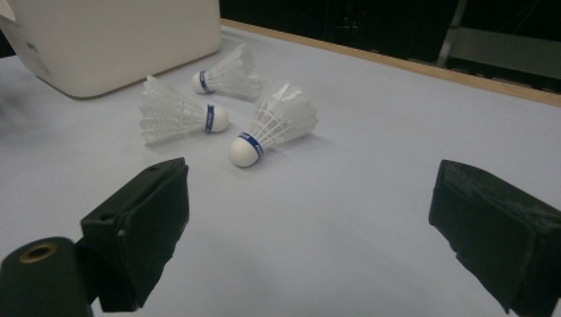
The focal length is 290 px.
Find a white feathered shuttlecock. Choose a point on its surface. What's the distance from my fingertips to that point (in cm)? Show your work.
Where the fingertips would meet: at (302, 175), depth ≈ 11.2 cm
White feathered shuttlecock: at (176, 115), depth ≈ 26.0 cm
Ahead = object depth − fingertip depth = 26.0 − 11.2 = 14.8 cm
Right of the fingertips ≈ -10.2 cm
Down from the fingertips ≈ -4.5 cm
Total distance = √(ahead² + right² + down²) = √(14.8² + (-10.2)² + (-4.5)²) = 18.5 cm
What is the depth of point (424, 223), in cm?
21.4
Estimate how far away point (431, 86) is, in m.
0.385
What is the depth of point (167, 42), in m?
0.382
